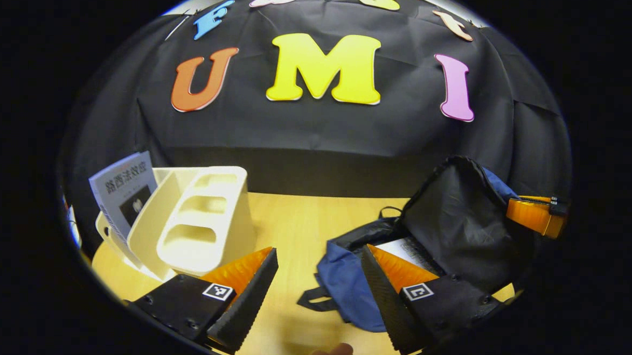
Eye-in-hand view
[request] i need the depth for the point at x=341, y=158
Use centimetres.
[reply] 50.8 centimeters.
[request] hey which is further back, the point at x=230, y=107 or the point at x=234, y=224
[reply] The point at x=230, y=107.
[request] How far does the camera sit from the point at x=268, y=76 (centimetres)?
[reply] 43.8 centimeters.
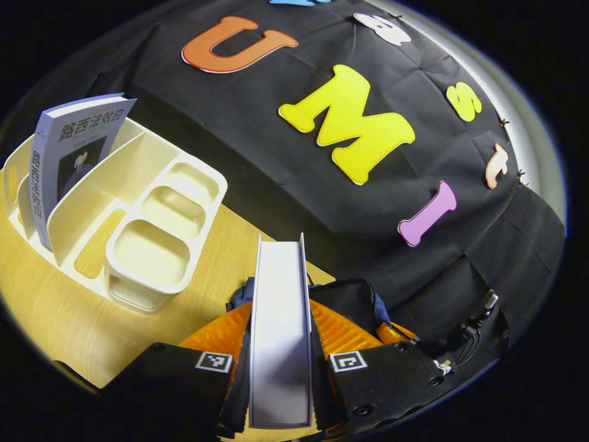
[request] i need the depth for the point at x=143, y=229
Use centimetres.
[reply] 18.4 centimeters.
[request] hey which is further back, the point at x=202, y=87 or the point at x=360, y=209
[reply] The point at x=360, y=209.
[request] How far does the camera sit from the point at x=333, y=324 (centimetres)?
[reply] 10.2 centimeters.
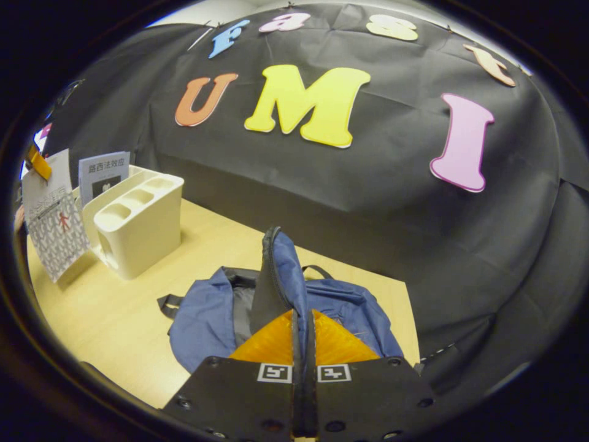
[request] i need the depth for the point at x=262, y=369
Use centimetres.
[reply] 5.9 centimeters.
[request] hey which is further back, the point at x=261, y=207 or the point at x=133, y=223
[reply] The point at x=261, y=207.
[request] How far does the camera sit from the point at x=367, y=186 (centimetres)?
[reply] 49.2 centimeters.
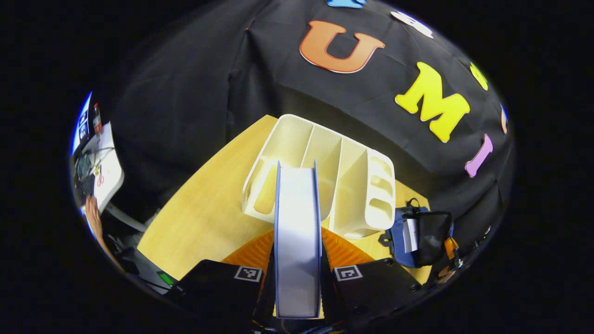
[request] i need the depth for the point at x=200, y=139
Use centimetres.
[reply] 68.5 centimeters.
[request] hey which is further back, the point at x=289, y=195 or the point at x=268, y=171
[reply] The point at x=268, y=171.
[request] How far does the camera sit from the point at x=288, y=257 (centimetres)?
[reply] 9.7 centimeters.
